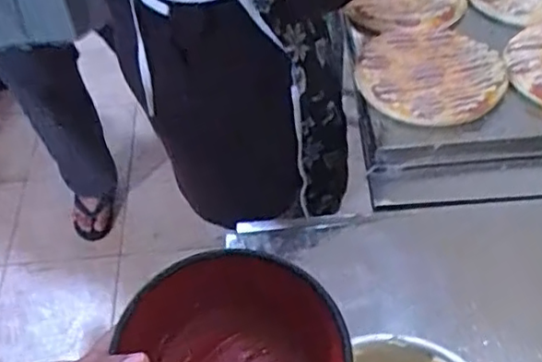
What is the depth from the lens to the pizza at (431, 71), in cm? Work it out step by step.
Edges: (354, 77), (507, 77)
True span parallel to the image plane ≈ 21.5 cm
Span in pixels = 507 − 354 = 153 px
Focal length ≈ 640 px
Depth = focal length × true span / span in pixels = 640 × 21.5 / 153 = 89.9 cm
